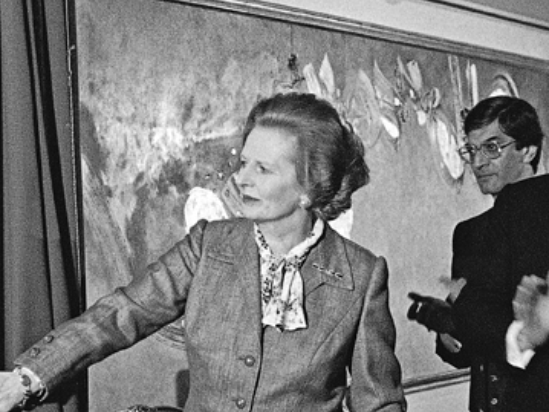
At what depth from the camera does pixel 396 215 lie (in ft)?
21.1

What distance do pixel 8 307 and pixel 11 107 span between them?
1.48ft

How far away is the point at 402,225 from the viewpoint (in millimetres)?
6476

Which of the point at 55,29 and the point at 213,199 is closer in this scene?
the point at 55,29

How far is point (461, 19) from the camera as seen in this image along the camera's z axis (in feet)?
23.4

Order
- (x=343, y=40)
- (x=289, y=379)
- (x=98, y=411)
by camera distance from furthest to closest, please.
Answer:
(x=343, y=40) > (x=98, y=411) > (x=289, y=379)

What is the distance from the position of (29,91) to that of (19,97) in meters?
0.04

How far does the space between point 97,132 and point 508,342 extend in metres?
2.13

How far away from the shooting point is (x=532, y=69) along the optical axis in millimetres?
7860

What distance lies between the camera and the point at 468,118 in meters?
4.13

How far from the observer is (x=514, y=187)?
303 cm

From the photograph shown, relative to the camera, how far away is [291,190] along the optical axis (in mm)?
2757

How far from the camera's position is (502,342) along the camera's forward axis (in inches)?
114

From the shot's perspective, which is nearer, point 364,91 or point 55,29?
point 55,29

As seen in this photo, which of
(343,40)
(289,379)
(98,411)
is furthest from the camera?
(343,40)

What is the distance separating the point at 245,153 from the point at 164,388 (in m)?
2.18

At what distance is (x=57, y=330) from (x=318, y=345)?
1.84ft

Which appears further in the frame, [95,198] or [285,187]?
[95,198]

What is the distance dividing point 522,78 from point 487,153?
3820mm

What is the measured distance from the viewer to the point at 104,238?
4.61m

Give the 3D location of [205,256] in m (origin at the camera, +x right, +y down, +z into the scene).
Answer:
(-0.15, 0.11, 2.81)

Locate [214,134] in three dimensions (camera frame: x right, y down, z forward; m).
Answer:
(-0.24, -0.28, 5.13)

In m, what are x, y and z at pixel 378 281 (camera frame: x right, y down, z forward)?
(0.22, 0.16, 2.80)
